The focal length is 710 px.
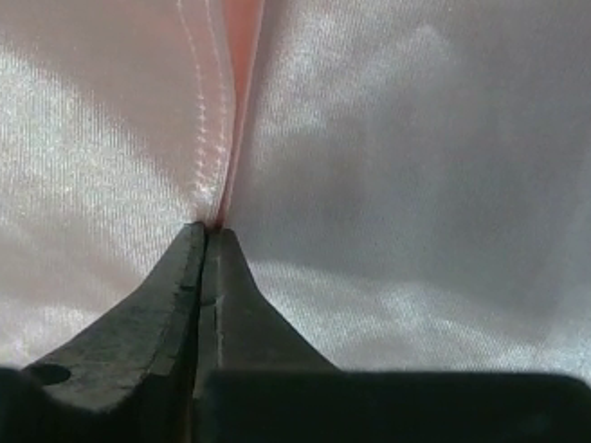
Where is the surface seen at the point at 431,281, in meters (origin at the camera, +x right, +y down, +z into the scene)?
(0.028, 0.012, 0.154)

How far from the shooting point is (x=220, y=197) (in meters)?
0.146

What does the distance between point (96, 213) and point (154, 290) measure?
0.181 ft

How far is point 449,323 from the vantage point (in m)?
0.161

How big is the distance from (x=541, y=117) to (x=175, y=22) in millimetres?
67

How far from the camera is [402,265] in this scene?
15.2cm

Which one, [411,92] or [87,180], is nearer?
[411,92]

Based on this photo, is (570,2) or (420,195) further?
(420,195)

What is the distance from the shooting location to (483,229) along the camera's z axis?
144 millimetres

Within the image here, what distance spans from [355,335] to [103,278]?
60 millimetres

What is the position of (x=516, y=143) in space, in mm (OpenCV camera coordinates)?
(40, -14, 131)

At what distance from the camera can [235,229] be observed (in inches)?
5.96

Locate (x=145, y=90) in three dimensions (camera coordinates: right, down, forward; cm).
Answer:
(-2.9, -2.5, 13.4)

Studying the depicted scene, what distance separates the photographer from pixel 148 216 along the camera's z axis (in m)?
0.153

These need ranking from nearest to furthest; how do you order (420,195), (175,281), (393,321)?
(175,281) → (420,195) → (393,321)

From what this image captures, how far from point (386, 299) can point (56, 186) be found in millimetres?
76

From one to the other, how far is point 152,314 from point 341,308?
73 mm

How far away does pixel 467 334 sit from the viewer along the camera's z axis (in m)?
0.163

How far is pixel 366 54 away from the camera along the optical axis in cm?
12.3

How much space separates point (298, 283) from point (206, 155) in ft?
0.123

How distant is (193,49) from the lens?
12.7 cm

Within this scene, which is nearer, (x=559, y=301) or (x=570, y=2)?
(x=570, y=2)

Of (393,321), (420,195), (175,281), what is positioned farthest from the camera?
(393,321)
